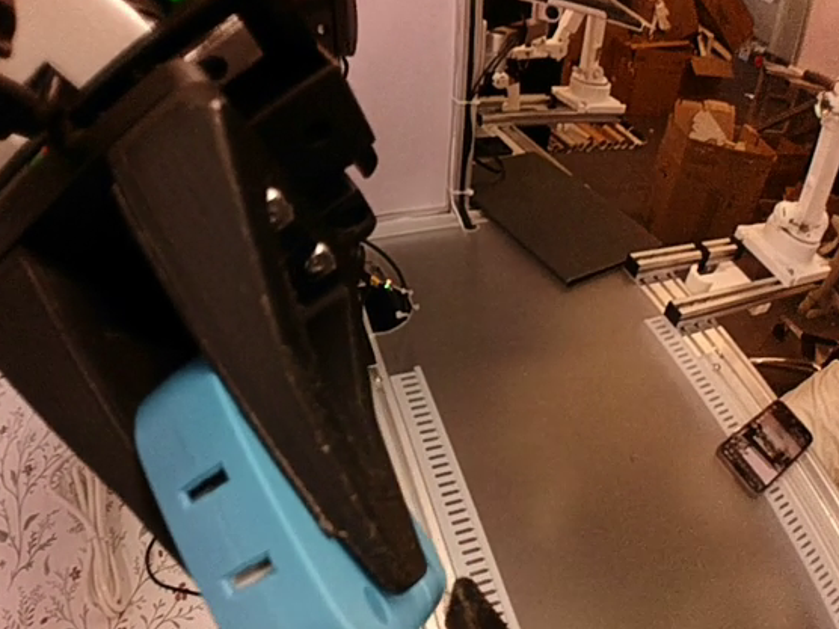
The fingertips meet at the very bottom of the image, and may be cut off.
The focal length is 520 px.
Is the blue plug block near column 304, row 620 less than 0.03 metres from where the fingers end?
No
